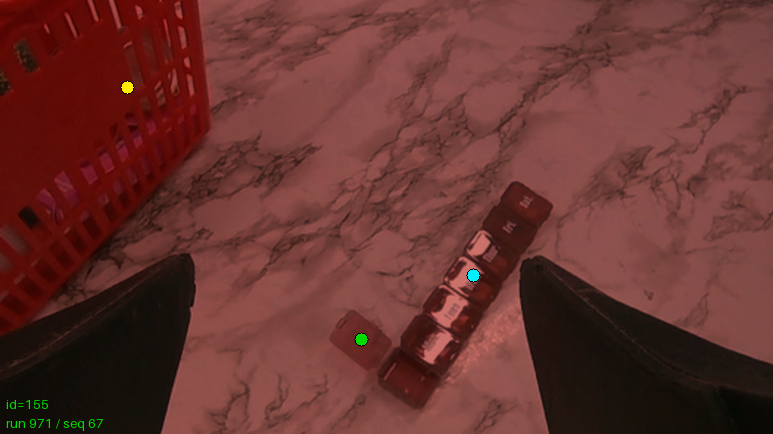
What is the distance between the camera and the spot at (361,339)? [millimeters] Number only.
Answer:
400
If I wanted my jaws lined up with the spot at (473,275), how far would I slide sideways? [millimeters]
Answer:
right: 76
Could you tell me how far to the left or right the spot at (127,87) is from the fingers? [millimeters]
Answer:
left: 161
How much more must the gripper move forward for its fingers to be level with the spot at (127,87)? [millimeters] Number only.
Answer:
218
